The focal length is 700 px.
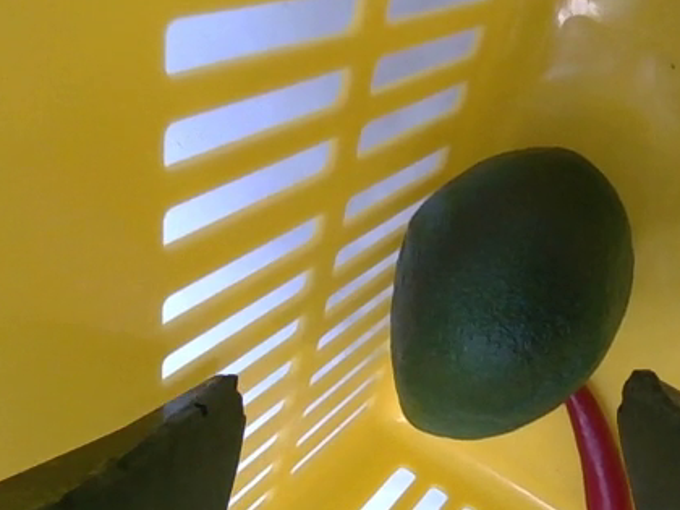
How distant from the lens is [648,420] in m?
0.121

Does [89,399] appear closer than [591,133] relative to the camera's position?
Yes

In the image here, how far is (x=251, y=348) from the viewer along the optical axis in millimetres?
159

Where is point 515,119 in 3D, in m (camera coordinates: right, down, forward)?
(0.046, -0.036, 0.181)

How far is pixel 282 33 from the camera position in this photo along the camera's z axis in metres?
0.114

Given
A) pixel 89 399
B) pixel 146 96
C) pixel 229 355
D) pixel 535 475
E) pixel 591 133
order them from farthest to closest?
1. pixel 535 475
2. pixel 591 133
3. pixel 229 355
4. pixel 89 399
5. pixel 146 96

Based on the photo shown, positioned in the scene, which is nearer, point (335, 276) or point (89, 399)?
point (89, 399)

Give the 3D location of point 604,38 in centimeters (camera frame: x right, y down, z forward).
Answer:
(6.3, -5.1, 16.1)

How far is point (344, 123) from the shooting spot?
5.52 inches

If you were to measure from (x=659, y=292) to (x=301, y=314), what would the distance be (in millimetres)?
96

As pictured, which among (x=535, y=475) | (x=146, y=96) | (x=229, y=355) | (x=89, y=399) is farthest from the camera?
(x=535, y=475)

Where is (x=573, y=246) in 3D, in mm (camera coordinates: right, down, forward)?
(52, -2, 151)

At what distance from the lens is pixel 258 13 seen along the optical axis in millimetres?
107

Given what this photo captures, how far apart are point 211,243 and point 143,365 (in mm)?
25

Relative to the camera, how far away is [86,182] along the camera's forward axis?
99mm

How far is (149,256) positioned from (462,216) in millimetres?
72

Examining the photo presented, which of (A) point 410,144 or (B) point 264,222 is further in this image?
(A) point 410,144

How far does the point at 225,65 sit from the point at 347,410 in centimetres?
14.7

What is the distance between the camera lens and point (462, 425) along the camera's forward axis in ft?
0.565

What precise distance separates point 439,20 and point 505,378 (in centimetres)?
8.0

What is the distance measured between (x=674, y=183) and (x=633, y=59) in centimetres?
3.2

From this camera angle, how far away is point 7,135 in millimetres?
87

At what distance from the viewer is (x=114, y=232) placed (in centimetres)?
10.7
